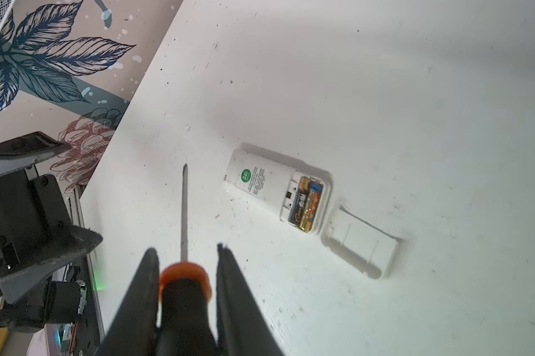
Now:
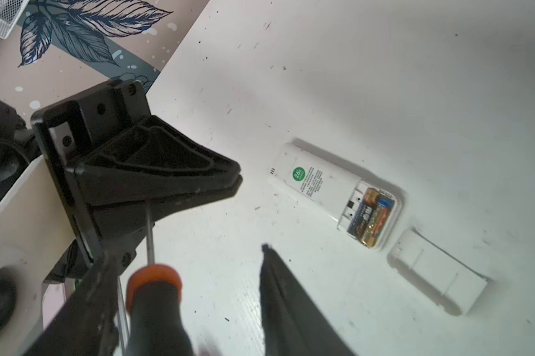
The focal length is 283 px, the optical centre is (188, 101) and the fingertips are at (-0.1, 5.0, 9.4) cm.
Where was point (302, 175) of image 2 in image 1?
[248, 176]
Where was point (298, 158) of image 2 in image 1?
[244, 161]
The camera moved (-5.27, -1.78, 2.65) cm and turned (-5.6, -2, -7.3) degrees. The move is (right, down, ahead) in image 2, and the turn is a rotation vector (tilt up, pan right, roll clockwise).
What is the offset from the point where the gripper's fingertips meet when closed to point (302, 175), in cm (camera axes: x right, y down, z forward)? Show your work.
Same point in image 1: (248, 176)
Lens distortion: small
Corrected for the turn = (248, 176) rotated by (5.6, 2, 7.3) degrees = (249, 155)
Parallax in x = 249 - 302 = -53 px
Pixels from centre = 249 - 188 = 61 px
Depth = (focal length × move right - pixels from centre × move ahead) / parallax = (283 × (-5.27) - 61 × 2.65) / (-53) = (-1491.41 - 161.65) / (-53) = -1653.06 / (-53) = 31.2 cm
Right of the camera ≈ 12.5 cm
Down from the camera ≈ 7.7 cm
Offset = (right, down, depth) - fingertips = (12.5, 7.7, 31.2) - (-0.1, 5.0, 9.4) = (12.6, 2.7, 21.8) cm
If I closed now, would that point be between the fingertips? no
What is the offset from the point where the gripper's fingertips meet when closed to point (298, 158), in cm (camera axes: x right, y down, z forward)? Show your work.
Same point in image 1: (244, 161)
Lens distortion: small
Corrected for the turn = (244, 161) rotated by (5.6, 2, 7.3) degrees = (247, 140)
Parallax in x = 247 - 298 = -51 px
Pixels from centre = 247 - 188 = 59 px
Depth = (focal length × move right - pixels from centre × move ahead) / parallax = (283 × (-5.27) - 59 × 2.65) / (-51) = (-1491.41 - 156.35) / (-51) = -1647.76 / (-51) = 32.3 cm
Right of the camera ≈ 12.5 cm
Down from the camera ≈ 6.2 cm
Offset = (right, down, depth) - fingertips = (12.5, 6.2, 32.3) - (-0.1, 5.0, 9.4) = (12.6, 1.2, 22.9) cm
If I closed now, would that point be between the fingertips? no
